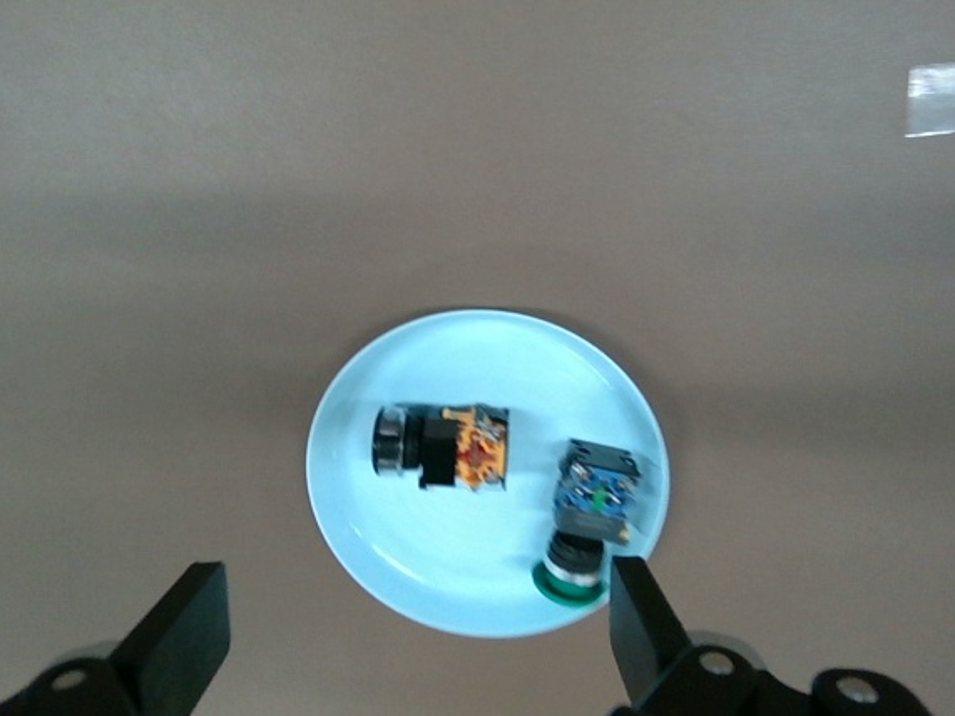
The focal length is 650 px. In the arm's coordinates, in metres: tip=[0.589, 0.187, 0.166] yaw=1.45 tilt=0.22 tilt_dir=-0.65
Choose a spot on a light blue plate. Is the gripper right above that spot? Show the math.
Light blue plate: at (449, 554)
Spot straight below the gripper: (480, 356)
Error right in the picture ≈ -0.020 m
Error up in the picture ≈ -0.115 m
Picture right, in the arm's axes = (cos(yaw), sin(yaw)) = (cos(1.45), sin(1.45)) = (0.121, 0.993)
Picture up, in the arm's axes = (-sin(yaw), cos(yaw)) = (-0.993, 0.121)
Move = error right * picture right + error up * picture up = -0.020 * (0.121, 0.993) + (-0.115) * (-0.993, 0.121) = (0.112, -0.034) m
New position = tip + move = (0.589, 0.187) + (0.112, -0.034) = (0.701, 0.153) m
Length of the move = sqrt(0.112^2 + (-0.034)^2) = 0.117 m
Lined up (within 0.02 m)? 0.117 >= 0.02, so no
